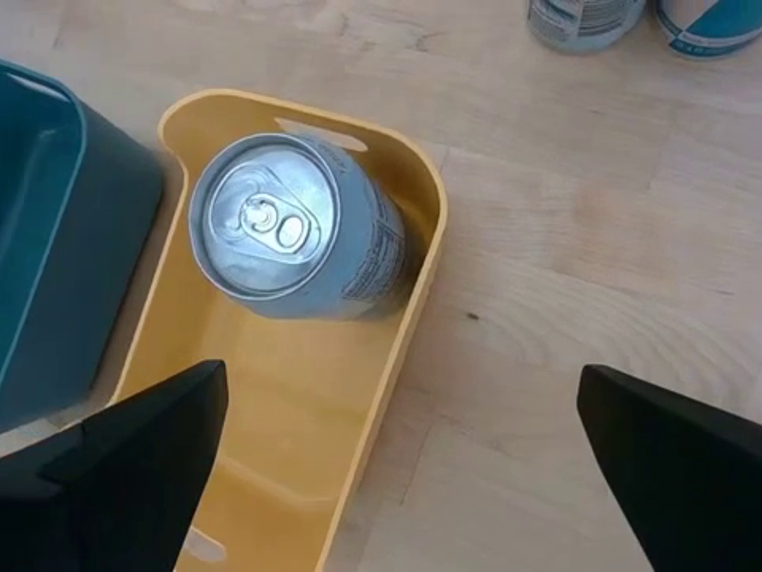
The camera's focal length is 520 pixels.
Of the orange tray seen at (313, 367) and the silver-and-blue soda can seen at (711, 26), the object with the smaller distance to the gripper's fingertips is the orange tray.
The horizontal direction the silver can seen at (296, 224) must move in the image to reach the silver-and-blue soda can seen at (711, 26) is right.
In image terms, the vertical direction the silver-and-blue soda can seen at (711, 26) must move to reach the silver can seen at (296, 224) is down.
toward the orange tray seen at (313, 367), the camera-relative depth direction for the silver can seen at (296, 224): farther
